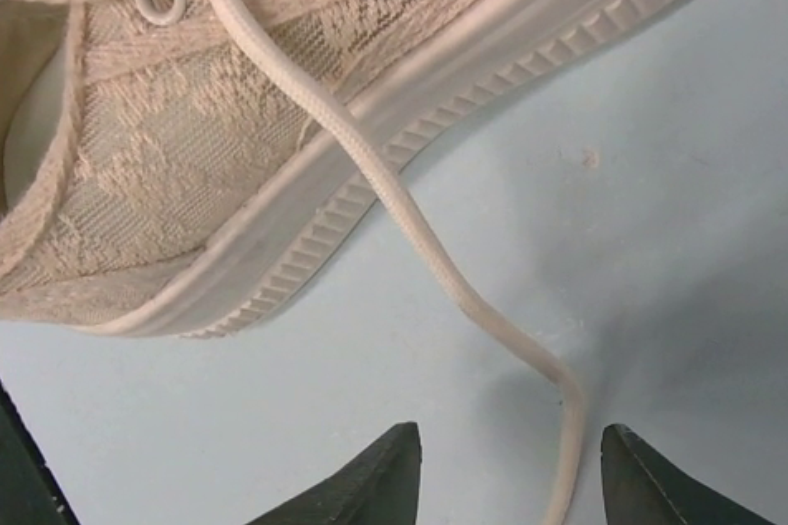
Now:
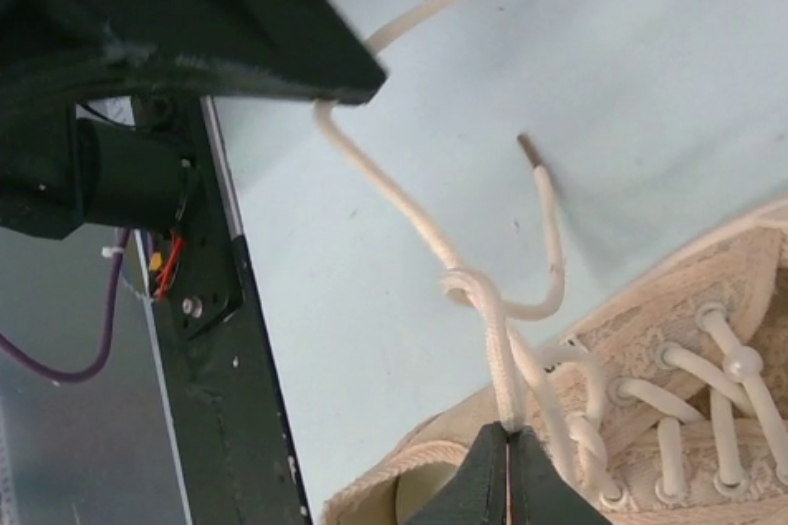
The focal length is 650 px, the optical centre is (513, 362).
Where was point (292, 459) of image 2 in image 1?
out of view
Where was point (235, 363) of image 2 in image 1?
out of view
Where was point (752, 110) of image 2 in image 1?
out of view
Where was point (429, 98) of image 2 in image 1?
out of view
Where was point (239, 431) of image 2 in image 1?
out of view
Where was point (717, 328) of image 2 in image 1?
out of view
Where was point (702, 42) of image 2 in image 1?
out of view
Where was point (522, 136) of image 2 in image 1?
out of view
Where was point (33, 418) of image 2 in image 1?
out of view
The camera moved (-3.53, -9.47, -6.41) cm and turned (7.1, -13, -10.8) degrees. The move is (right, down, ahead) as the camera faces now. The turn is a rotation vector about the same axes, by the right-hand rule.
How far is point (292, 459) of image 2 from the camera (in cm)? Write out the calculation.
Same point in image 1: out of view, so can't triangulate
Depth by eye: about 37.3 cm
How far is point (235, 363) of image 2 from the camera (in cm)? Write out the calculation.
Same point in image 1: out of view, so can't triangulate
Depth by eye: about 40.4 cm
